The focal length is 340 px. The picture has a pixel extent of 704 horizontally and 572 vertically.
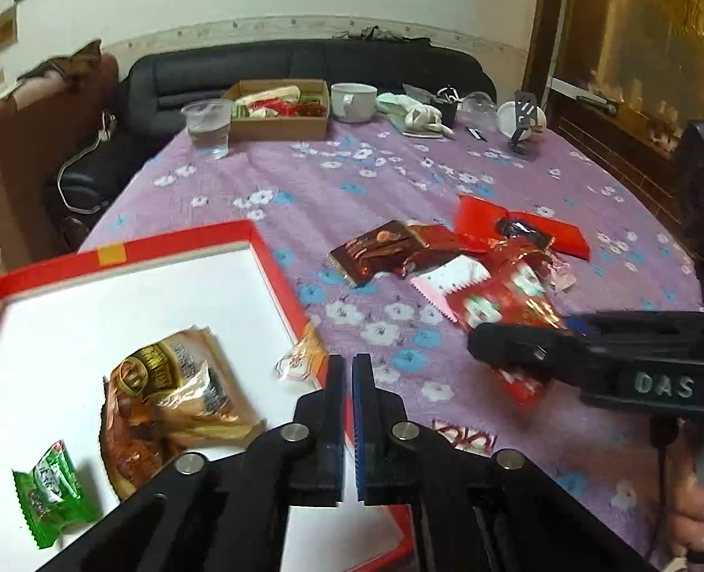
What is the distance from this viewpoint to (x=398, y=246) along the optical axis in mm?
276

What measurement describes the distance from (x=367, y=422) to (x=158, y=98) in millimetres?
1690

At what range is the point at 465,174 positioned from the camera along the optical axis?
44.0cm

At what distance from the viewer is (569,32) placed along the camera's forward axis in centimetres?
102.3

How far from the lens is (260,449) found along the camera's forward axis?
76 mm

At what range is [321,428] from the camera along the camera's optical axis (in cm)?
8.8

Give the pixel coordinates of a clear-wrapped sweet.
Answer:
(302, 356)

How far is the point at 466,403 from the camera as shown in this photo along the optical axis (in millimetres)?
197

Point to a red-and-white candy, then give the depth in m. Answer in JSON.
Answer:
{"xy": [464, 441], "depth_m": 0.178}

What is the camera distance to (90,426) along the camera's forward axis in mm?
141

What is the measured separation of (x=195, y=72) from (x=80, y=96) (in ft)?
1.798

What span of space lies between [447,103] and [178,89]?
1.283 m

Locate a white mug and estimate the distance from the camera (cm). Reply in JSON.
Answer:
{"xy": [354, 100], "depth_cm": 52.9}

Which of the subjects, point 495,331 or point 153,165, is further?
point 153,165

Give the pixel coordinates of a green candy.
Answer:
[51, 493]

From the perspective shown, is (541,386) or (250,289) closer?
(541,386)

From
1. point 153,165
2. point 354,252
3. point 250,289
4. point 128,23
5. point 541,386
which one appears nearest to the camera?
point 541,386

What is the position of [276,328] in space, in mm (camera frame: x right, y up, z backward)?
(-51, -29, -225)

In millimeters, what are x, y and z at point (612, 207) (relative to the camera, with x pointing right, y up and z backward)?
(444, 129, -439)

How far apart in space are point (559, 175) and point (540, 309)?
496 millimetres

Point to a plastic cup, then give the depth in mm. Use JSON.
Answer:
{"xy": [208, 127], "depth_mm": 399}

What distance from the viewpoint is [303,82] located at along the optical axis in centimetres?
66.4
